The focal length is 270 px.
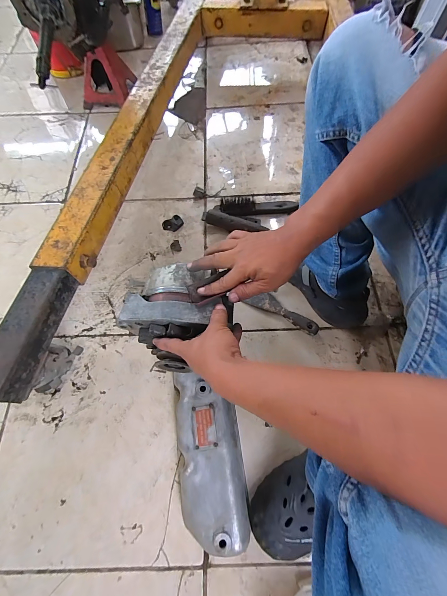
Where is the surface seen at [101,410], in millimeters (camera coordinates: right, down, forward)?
(-247, 229, 547)

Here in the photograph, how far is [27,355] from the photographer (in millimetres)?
451

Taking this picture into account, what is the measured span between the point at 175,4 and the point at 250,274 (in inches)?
61.68

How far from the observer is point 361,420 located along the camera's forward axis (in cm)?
17.5

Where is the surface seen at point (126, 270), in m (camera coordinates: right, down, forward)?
(-0.247, -0.070, 0.686)

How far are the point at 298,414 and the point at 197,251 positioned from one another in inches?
22.14

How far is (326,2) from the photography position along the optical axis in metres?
0.885

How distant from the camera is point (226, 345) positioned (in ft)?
1.022

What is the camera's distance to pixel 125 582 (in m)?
0.439

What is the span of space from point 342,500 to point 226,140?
950mm

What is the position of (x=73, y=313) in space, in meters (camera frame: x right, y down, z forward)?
(-0.353, 0.037, 0.637)

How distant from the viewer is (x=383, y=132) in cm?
27.3

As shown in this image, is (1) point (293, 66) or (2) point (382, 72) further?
(1) point (293, 66)

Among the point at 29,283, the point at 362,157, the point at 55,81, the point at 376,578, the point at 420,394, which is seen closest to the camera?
the point at 376,578

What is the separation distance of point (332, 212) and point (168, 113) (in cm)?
88.2

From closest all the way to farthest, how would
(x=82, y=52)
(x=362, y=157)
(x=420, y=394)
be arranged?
(x=420, y=394)
(x=362, y=157)
(x=82, y=52)

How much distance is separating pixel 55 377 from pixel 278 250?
0.492 meters

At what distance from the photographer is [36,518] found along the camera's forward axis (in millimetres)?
473

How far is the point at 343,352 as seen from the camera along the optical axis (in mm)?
593

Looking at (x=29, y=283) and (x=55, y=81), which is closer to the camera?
(x=29, y=283)

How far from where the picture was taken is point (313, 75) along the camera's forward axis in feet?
1.211

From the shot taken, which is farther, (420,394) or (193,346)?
(193,346)

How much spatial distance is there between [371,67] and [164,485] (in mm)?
707
